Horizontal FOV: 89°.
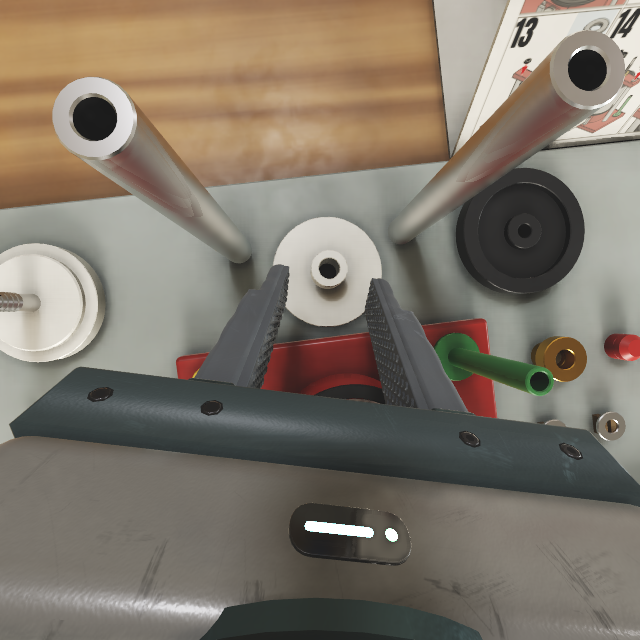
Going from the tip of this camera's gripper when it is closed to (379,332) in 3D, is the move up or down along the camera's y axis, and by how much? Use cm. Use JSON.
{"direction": "down", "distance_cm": 2.6}

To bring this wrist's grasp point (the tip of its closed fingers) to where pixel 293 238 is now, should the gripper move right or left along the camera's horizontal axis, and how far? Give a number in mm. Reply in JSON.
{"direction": "left", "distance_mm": 27}

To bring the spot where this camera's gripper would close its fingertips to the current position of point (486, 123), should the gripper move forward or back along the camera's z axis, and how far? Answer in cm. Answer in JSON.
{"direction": "back", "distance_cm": 8.4}

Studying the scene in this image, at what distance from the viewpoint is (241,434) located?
0.216 feet

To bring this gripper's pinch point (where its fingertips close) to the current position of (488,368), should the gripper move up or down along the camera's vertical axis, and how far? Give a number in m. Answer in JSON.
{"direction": "down", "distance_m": 0.049}

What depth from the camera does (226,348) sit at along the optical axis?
0.364 ft

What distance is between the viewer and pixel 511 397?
28.0 cm

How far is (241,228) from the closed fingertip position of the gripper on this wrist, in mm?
108

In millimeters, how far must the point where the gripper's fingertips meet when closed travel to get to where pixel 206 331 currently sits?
120

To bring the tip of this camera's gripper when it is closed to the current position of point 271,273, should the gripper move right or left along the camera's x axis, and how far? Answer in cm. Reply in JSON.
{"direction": "left", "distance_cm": 3.3}

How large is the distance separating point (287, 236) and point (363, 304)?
8.3 centimetres

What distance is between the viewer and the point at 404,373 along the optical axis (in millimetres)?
115

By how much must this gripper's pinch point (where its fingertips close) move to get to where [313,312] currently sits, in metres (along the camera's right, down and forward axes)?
(-0.011, 0.013, 0.058)

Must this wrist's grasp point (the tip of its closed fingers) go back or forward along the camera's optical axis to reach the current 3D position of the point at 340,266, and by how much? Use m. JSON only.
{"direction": "forward", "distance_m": 0.036}

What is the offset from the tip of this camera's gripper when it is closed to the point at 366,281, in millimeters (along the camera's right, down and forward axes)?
(33, -12, 59)

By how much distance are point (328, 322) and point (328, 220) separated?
8.3 centimetres

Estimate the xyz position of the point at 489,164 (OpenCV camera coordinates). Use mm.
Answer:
(68, -62, 129)

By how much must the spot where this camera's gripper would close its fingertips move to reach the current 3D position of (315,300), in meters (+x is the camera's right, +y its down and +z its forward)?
(-0.009, 0.004, 0.058)

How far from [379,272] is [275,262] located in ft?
0.281

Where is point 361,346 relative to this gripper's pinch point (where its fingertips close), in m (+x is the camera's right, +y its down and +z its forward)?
(0.028, 0.041, 0.048)
